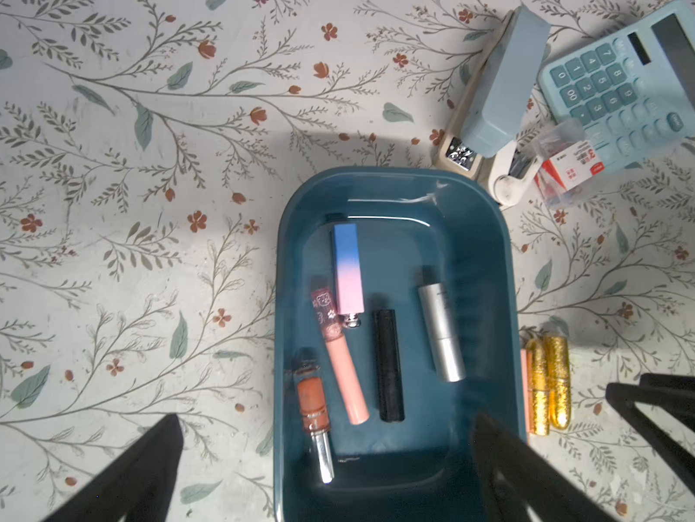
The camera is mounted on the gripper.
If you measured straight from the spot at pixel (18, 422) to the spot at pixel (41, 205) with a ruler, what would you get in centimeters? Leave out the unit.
15.5
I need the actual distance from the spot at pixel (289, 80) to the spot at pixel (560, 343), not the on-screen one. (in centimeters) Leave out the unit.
33.1
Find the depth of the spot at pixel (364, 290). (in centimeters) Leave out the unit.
25.7
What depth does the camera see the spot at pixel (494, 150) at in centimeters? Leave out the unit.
24.6
